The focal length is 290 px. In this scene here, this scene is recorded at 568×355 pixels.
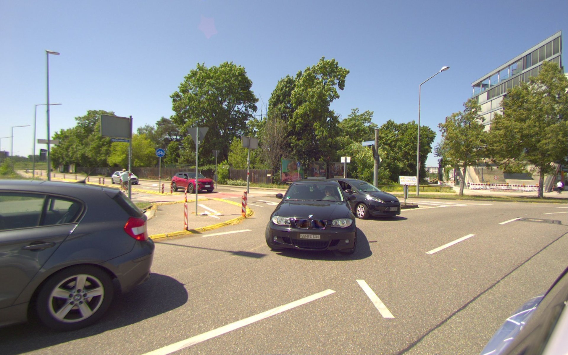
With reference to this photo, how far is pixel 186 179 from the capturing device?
2214 centimetres

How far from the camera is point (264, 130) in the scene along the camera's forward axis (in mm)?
37862

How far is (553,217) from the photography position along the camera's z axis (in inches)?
450

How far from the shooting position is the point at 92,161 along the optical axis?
2596 inches

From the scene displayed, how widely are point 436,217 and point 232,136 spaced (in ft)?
137

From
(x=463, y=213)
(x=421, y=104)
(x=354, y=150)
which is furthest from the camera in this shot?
(x=354, y=150)

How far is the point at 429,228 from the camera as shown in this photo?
339 inches

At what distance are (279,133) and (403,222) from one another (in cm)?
2701

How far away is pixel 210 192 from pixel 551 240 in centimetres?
1889

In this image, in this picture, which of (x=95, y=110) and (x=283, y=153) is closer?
(x=283, y=153)

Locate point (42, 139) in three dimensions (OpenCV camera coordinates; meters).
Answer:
(-14.00, -1.97, 17.28)

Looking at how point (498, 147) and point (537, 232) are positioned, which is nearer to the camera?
point (537, 232)

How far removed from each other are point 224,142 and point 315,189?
4280 cm

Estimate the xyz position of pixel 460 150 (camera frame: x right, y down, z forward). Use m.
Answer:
(15.83, -2.03, 25.77)

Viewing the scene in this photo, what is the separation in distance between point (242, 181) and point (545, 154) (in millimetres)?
31772

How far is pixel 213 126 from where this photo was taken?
5288 centimetres

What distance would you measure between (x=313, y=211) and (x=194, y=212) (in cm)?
713

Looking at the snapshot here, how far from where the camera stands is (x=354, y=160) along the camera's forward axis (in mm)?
43523

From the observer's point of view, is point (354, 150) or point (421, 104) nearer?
point (421, 104)

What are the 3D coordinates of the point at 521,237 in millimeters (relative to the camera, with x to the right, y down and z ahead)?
(6030, 1525, 7324)

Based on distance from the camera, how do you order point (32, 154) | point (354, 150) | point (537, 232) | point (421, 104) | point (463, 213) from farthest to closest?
point (354, 150) → point (32, 154) → point (421, 104) → point (463, 213) → point (537, 232)

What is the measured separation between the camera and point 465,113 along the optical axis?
2685 centimetres

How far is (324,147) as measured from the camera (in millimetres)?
35723
